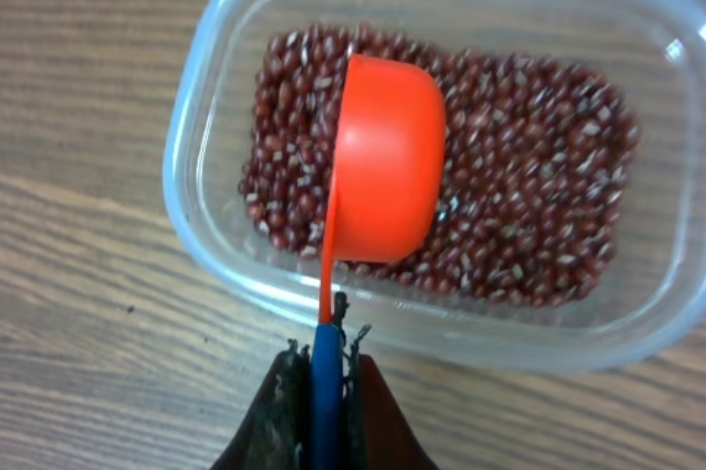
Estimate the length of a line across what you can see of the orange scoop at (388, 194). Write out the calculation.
Actual span ≈ 2.9 cm
Endpoints: (331, 187), (436, 201)
Apparent span = √((436 - 331)² + (201 - 187)²) = 106 px
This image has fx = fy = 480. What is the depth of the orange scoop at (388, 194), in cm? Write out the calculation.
Distance from the camera = focal length · actual span / apparent span = 480 · 2.9 / 106 = 13.1 cm
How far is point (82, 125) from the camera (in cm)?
23.5
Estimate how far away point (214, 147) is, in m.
0.16
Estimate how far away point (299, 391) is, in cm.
7.5
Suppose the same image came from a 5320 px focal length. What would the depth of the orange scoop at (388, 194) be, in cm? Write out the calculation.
Distance from the camera = focal length · actual span / apparent span = 5320 · 2.9 / 106 = 145.5 cm
